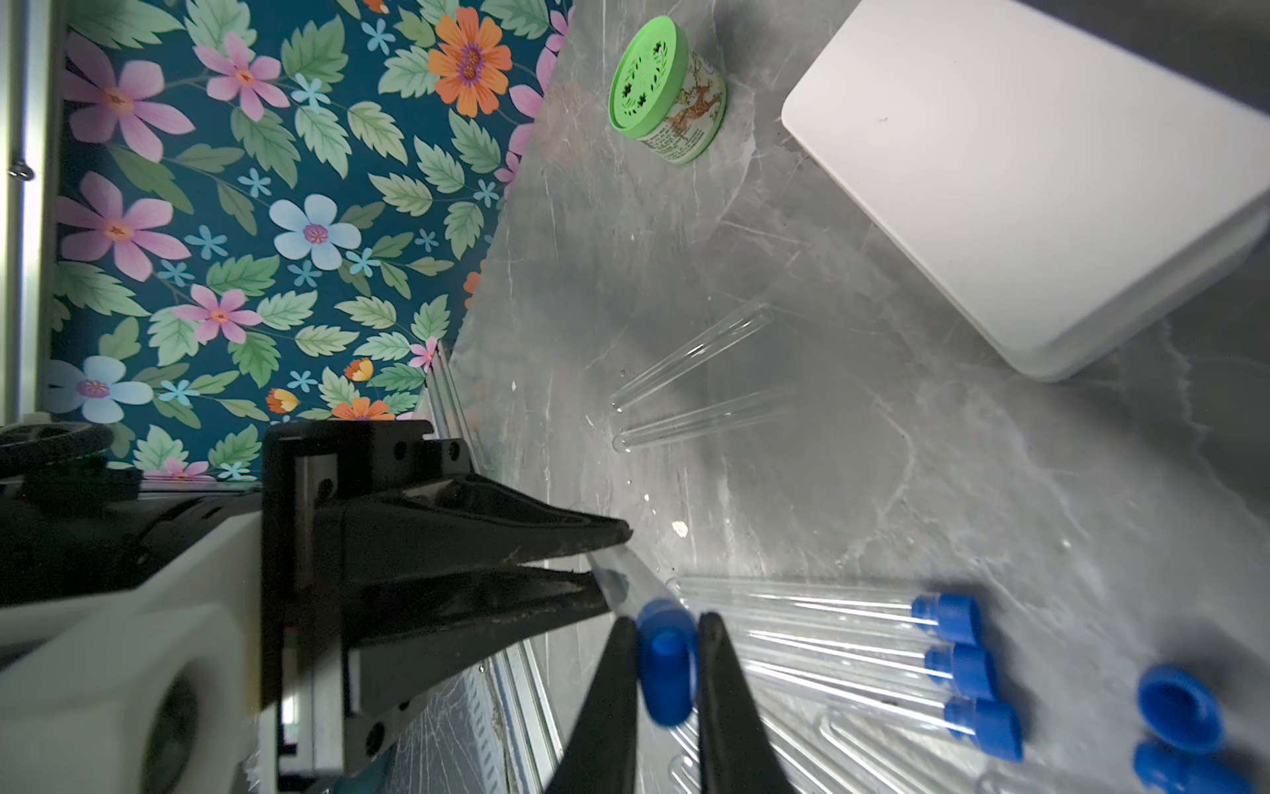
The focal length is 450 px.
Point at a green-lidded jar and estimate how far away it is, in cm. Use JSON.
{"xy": [667, 97], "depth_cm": 27.2}
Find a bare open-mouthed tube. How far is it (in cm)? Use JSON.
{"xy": [751, 315], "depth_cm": 25.9}
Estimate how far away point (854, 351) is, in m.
0.211
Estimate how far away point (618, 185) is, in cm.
38.4
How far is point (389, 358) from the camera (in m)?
0.682
